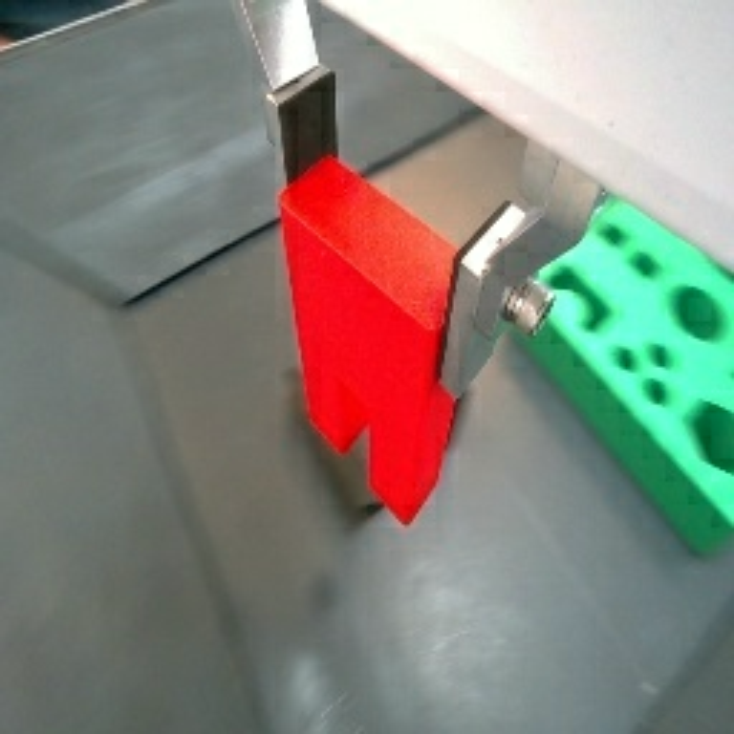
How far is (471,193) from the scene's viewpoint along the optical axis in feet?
1.851

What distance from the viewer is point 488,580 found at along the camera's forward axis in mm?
365

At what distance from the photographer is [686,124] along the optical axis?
58 mm

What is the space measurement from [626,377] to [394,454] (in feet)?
1.000

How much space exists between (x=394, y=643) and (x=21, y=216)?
46.8 centimetres

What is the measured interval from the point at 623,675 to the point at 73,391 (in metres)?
0.476

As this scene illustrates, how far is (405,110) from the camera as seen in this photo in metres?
0.590

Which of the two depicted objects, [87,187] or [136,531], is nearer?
[136,531]

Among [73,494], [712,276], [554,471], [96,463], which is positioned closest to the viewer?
[73,494]

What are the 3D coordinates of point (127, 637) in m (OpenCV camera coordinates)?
(-0.152, 0.134, 0.291)

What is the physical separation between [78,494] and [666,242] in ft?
1.867

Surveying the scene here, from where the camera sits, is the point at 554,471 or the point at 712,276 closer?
the point at 554,471

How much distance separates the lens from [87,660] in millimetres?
270

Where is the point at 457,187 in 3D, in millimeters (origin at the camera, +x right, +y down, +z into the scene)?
(125, -171, 569)

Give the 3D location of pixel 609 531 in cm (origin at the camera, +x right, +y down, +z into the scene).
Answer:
(21.6, 10.7, 38.2)

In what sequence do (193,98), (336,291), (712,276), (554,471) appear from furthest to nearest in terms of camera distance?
(193,98), (712,276), (554,471), (336,291)

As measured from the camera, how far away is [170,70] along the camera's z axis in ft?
1.606

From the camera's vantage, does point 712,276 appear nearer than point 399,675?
No

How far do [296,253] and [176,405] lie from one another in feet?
1.064

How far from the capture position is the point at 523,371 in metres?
0.452

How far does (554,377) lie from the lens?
1.453ft

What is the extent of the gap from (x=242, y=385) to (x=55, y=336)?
0.555ft

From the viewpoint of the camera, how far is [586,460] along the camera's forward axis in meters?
0.410
